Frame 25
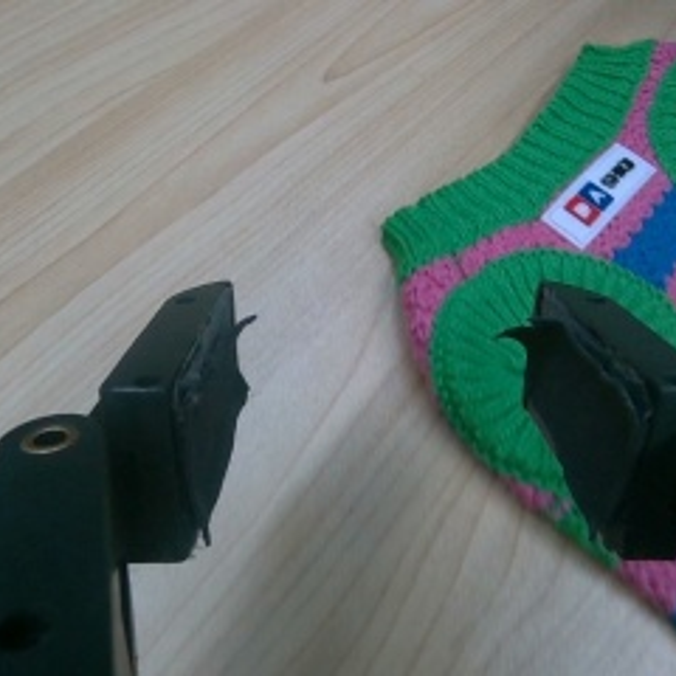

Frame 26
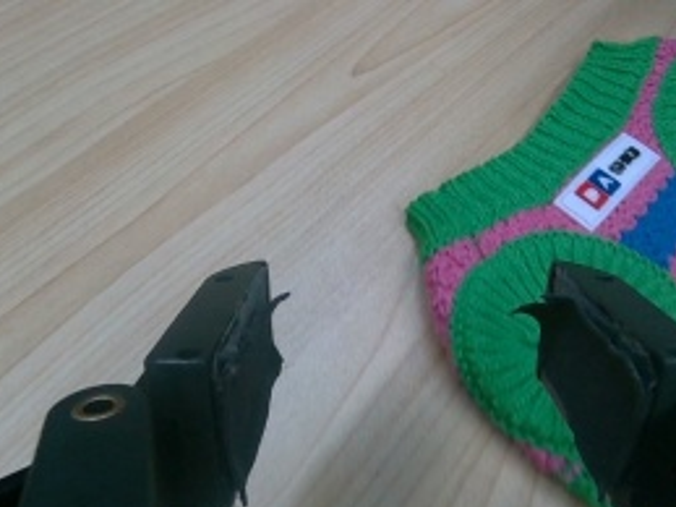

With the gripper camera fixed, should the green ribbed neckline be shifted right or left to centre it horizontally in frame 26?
left
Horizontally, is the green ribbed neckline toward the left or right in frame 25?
right
